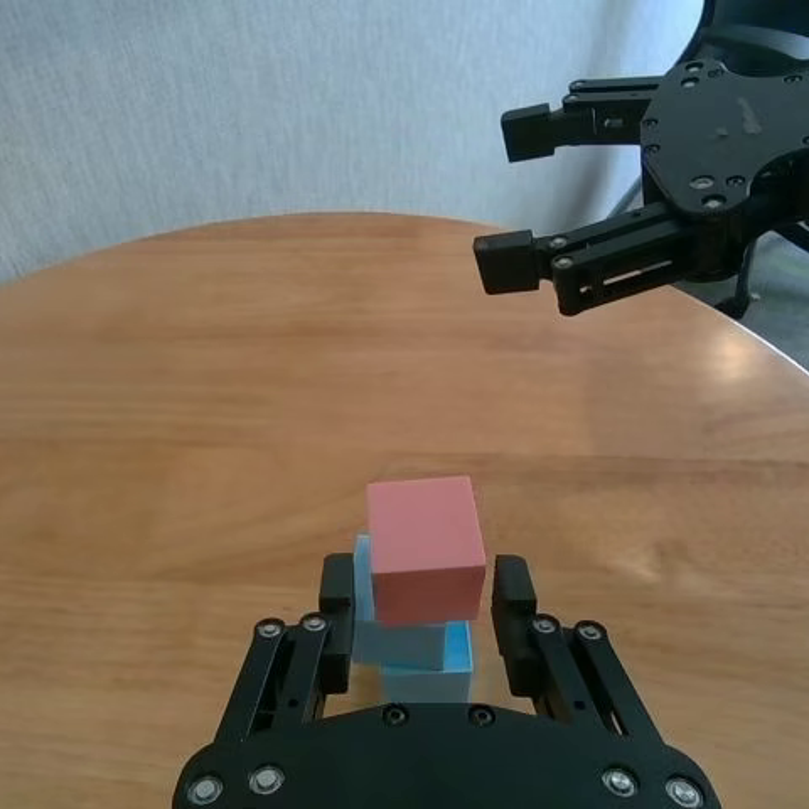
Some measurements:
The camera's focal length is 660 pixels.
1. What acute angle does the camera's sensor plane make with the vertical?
Roughly 44°.
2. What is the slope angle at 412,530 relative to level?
Roughly 1°.
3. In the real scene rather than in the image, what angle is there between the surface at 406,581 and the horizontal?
Roughly 87°.
